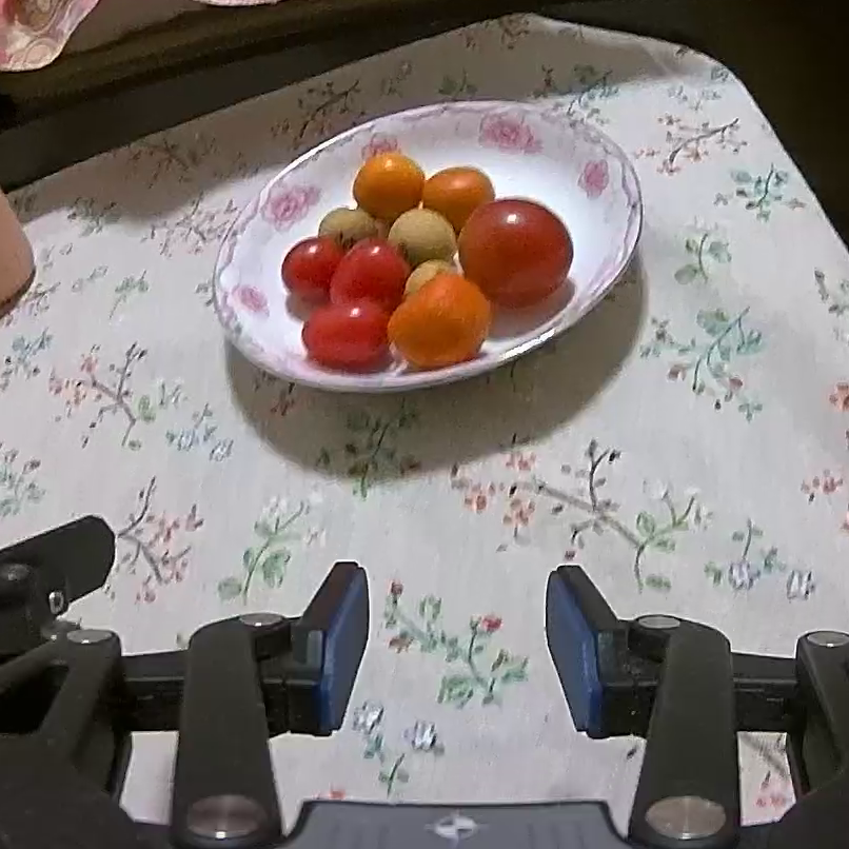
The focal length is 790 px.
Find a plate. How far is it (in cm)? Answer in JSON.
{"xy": [606, 177], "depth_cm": 33.1}
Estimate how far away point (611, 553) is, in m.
0.25
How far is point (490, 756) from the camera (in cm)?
21.7
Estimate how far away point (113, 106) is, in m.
0.45
